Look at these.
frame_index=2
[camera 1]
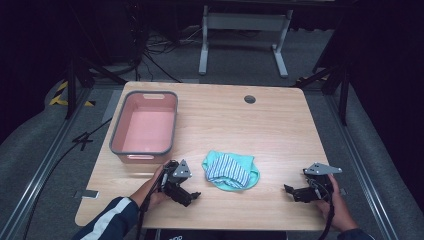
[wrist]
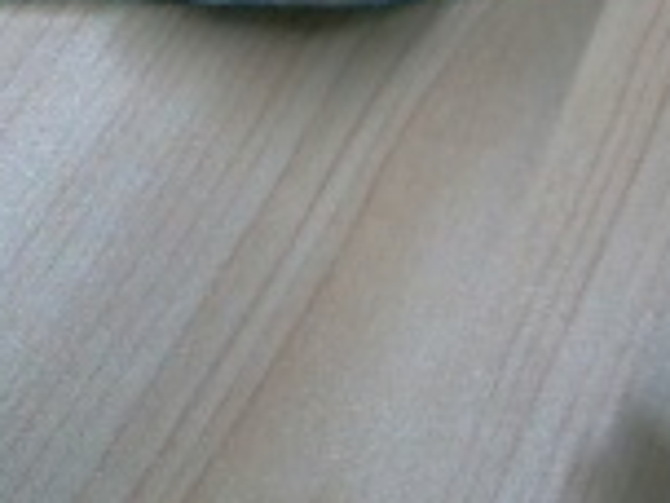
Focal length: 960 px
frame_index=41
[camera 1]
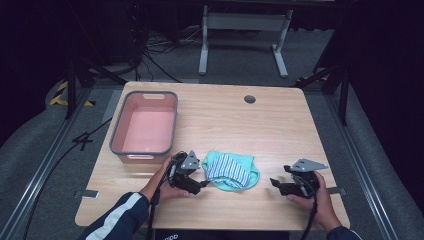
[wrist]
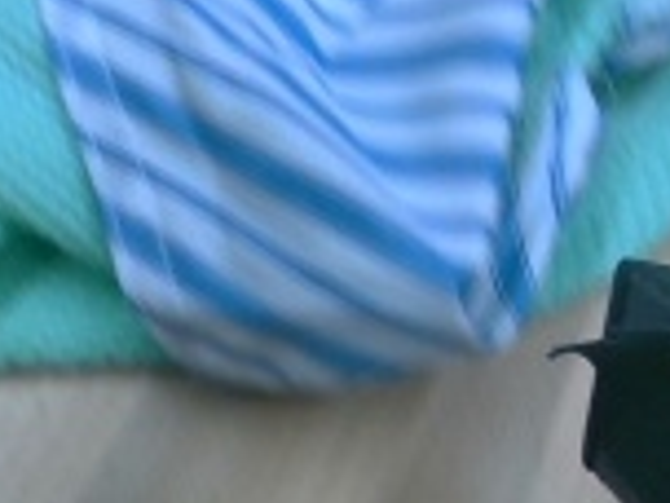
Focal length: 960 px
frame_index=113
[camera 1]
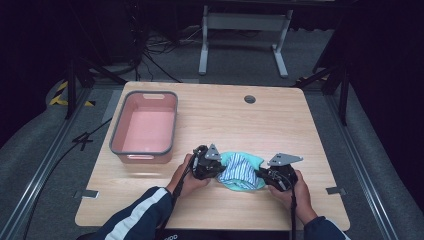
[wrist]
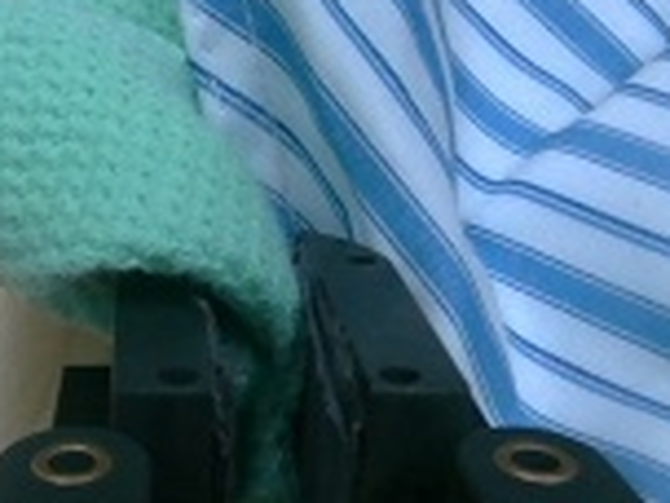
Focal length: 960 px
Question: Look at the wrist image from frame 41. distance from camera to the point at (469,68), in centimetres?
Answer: 12.9

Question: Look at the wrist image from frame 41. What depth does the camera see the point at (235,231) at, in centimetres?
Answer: 12.4

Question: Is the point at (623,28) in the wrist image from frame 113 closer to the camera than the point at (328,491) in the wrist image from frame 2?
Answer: Nope

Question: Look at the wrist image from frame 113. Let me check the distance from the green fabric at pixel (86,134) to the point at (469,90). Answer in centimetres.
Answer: 5.0

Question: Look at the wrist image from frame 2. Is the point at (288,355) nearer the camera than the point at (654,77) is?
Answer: Yep

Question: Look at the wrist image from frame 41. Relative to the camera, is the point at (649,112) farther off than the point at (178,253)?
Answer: Yep

